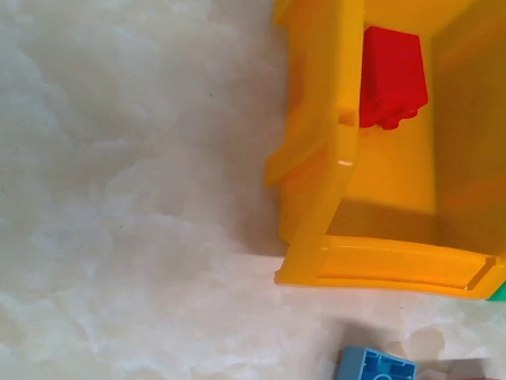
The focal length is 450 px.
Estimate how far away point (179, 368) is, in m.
0.196
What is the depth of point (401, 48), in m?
0.230
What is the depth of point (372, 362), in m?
0.221
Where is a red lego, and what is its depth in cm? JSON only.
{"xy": [395, 93], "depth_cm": 22.5}
